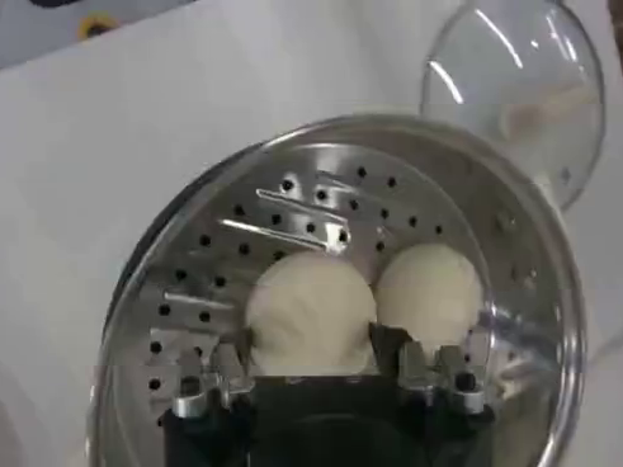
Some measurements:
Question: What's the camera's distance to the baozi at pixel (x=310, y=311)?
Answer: 197 mm

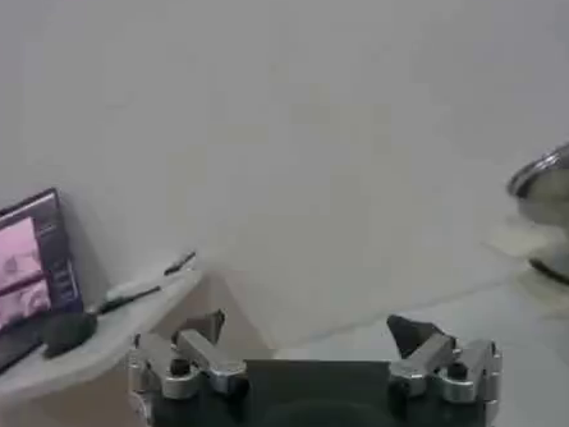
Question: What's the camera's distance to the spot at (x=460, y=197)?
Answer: 686 mm

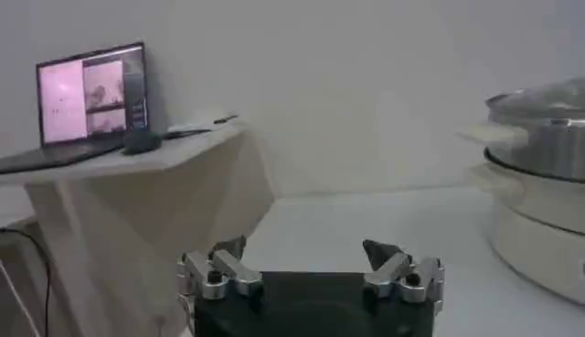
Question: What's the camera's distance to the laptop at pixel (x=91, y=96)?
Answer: 831 mm

